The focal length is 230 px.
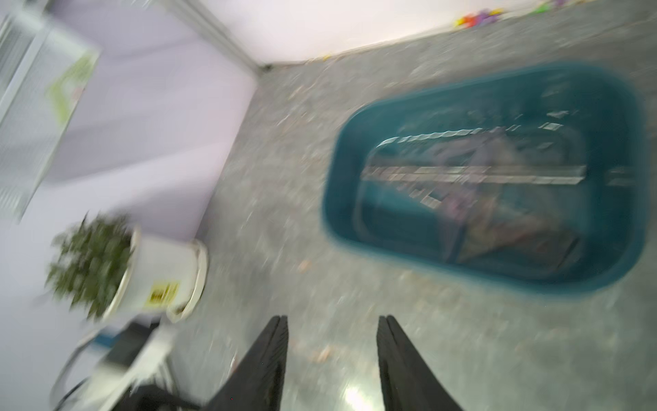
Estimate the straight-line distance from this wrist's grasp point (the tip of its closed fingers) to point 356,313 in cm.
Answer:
20.7

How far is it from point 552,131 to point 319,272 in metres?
0.299

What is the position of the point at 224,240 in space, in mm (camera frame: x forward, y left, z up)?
(524, 238, -87)

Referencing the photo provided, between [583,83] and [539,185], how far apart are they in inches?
3.09

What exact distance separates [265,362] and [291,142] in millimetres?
437

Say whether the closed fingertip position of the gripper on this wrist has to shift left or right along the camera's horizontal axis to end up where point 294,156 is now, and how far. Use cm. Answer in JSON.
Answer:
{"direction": "left", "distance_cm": 6.9}

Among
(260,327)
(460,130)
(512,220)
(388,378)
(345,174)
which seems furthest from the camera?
(260,327)

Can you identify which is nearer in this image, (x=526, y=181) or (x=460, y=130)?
(x=526, y=181)

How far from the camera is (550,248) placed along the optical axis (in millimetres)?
193

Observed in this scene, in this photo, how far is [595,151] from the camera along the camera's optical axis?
18.6 cm

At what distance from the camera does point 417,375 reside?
0.210 ft

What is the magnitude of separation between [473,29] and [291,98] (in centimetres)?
35.7

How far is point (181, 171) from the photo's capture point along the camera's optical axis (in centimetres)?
59.5

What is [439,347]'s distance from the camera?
0.223 meters

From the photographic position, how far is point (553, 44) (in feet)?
0.783

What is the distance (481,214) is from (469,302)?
8.0 centimetres

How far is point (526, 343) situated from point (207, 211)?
665 millimetres

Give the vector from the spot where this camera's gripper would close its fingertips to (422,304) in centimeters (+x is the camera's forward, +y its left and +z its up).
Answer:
(14.7, -9.7, -5.2)

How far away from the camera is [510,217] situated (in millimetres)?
216

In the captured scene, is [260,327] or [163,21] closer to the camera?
[260,327]

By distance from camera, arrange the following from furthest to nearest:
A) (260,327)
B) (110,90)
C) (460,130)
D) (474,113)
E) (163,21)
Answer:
(163,21)
(110,90)
(260,327)
(460,130)
(474,113)

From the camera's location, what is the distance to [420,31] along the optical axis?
347 millimetres

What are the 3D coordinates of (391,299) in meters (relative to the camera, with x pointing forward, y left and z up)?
(0.263, -0.070, -0.106)

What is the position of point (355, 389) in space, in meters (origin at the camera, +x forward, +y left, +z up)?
(0.259, -0.029, -0.199)

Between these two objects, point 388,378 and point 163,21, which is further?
point 163,21

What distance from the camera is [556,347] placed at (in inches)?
7.02

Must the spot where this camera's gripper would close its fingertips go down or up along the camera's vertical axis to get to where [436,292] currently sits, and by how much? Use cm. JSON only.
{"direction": "down", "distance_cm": 3.8}
